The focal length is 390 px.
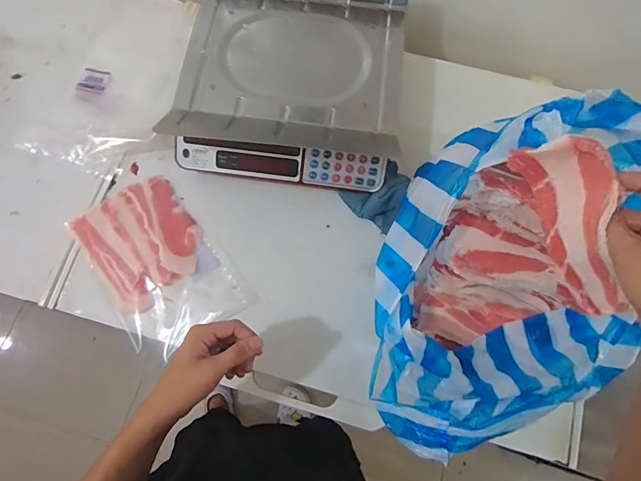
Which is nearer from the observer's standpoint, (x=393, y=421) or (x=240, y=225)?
(x=393, y=421)

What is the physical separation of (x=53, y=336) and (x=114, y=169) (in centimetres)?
134.5

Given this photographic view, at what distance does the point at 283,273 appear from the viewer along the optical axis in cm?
64.1

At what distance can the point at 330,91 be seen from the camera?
0.616 meters

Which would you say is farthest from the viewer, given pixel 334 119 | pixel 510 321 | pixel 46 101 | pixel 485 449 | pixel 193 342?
pixel 485 449

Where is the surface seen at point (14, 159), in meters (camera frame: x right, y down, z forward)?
(-0.548, -0.146, 0.669)

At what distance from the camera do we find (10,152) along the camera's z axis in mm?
673

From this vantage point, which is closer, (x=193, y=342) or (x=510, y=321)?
(x=193, y=342)

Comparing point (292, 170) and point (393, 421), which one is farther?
point (292, 170)

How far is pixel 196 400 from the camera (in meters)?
0.421

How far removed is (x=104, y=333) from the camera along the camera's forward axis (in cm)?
163.7

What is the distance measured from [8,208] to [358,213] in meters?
0.614

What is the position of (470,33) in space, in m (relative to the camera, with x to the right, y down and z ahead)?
(0.287, -0.397, 0.760)

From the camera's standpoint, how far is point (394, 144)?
609mm

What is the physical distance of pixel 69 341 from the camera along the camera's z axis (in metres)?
1.625

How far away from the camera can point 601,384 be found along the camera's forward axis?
16.74 inches

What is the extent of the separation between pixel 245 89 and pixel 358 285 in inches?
14.27

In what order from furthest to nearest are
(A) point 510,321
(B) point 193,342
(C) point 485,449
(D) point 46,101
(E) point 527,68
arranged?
(C) point 485,449 > (E) point 527,68 > (D) point 46,101 > (A) point 510,321 > (B) point 193,342

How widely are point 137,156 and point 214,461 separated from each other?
0.510 metres

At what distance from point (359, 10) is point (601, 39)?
1.458ft

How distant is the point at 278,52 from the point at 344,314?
17.41 inches

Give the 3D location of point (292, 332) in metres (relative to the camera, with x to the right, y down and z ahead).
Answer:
(-0.045, 0.147, 0.621)

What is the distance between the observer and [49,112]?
0.687 m
